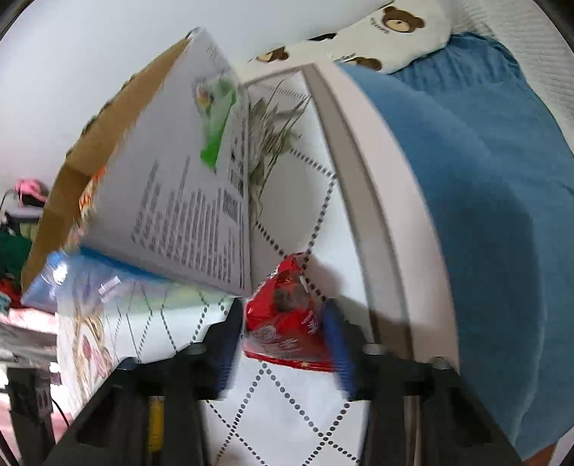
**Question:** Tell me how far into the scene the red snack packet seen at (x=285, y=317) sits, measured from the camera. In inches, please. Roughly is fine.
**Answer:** 4 inches, roughly.

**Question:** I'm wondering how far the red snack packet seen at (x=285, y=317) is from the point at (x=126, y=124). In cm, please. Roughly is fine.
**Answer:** Estimated: 33 centimeters.

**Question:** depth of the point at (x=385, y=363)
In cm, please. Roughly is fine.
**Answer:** 6 centimeters, roughly.

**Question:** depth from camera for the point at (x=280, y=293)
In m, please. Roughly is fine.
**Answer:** Looks like 0.10 meters.

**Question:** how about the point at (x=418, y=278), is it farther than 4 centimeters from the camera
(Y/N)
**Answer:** Y

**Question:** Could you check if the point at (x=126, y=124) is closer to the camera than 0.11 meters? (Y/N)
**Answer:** N

